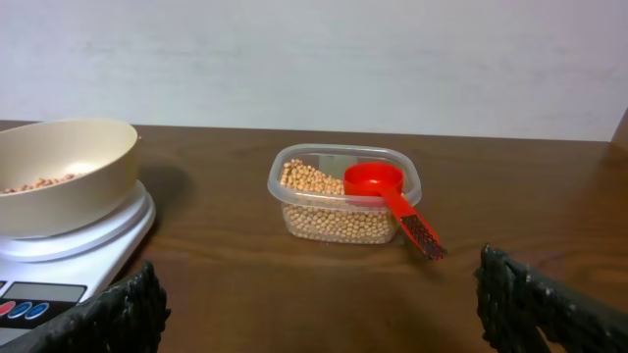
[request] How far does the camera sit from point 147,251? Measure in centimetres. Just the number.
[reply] 33.9
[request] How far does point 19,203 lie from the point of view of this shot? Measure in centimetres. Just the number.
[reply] 25.0
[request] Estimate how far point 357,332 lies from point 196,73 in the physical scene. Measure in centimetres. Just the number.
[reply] 50.6
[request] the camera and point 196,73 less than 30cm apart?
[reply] No
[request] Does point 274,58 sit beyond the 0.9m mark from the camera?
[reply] No
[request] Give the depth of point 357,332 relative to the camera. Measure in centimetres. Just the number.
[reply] 26.3
